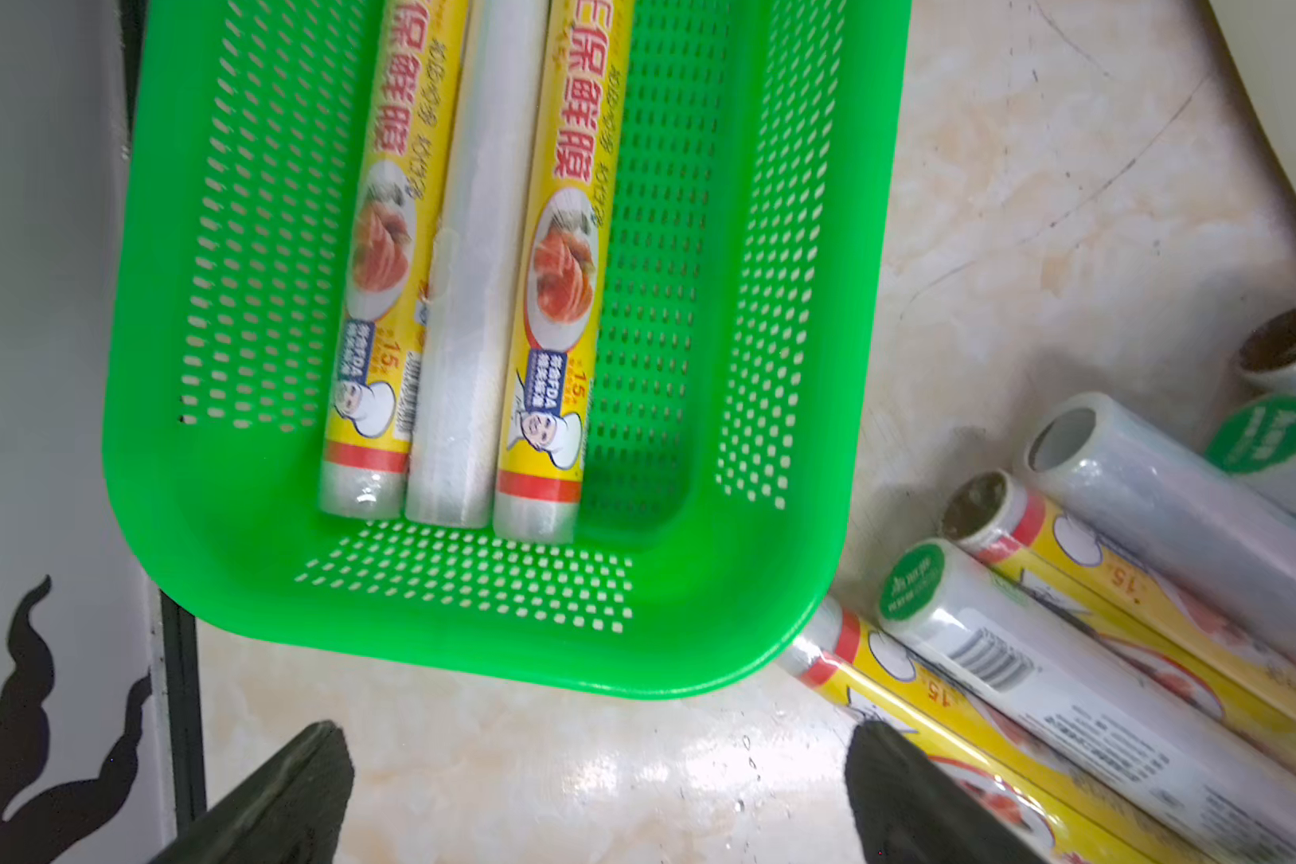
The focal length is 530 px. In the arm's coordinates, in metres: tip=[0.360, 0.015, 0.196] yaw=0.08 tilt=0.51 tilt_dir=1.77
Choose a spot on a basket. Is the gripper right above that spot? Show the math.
Basket: pixel (647, 666)
Spot straight below the gripper: (612, 596)
Gap right in the image ≈ 0.014 m
Gap up in the image ≈ -0.016 m
Image right, in the arm's axes = (cos(yaw), sin(yaw)) = (cos(0.08), sin(0.08)) = (0.997, 0.080)
Image up, in the arm's axes = (-sin(yaw), cos(yaw)) = (-0.080, 0.997)
Move = gap right · image right + gap up · image up = 0.014 · (0.997, 0.080) + (-0.016) · (-0.080, 0.997) = (0.015, -0.015) m
Goal = tip + move = (0.360, 0.015) + (0.015, -0.015) = (0.375, 0.000) m
Distance to move = √(0.015² + (-0.015)²) = 0.021 m
Lined up (within 0.02 m)? 0.021 ≥ 0.02, so no
